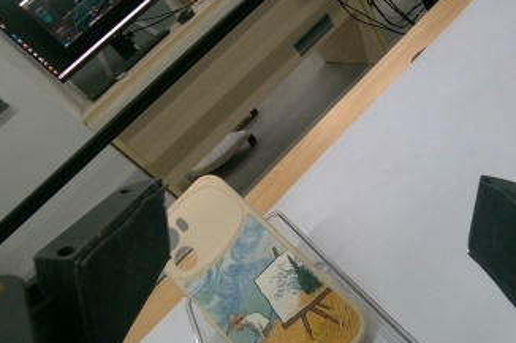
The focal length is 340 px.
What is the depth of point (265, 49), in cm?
141.5
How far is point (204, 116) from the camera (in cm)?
139.4
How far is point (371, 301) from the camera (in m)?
0.255
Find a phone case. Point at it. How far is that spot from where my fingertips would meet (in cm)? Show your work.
Where the fingertips would meet: pixel (311, 194), depth: about 11.4 cm
Phone case: pixel (273, 305), depth: about 23.9 cm
Ahead = object depth - fingertip depth = 23.9 - 11.4 = 12.5 cm
Right of the fingertips: about -1.6 cm
Down from the fingertips: about 8.6 cm
Straight-line distance = sqrt(ahead^2 + right^2 + down^2) = sqrt(12.5^2 + (-1.6)^2 + 8.6^2) = 15.3 cm
